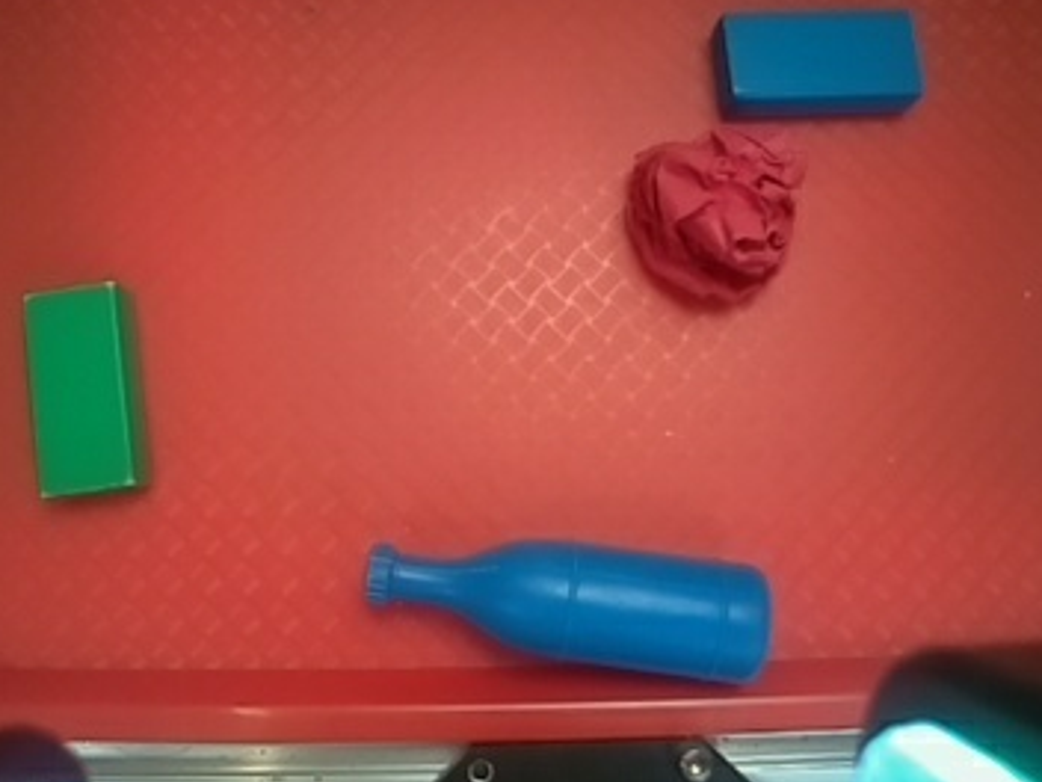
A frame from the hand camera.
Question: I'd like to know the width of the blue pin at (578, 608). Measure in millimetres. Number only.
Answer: 33

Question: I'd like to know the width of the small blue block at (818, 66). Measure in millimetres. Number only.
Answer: 34

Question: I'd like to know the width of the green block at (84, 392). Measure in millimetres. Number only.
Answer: 36

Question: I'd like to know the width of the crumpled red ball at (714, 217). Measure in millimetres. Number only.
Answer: 53

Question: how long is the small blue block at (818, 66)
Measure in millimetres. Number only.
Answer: 67

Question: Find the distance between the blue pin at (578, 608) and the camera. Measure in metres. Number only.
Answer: 0.28

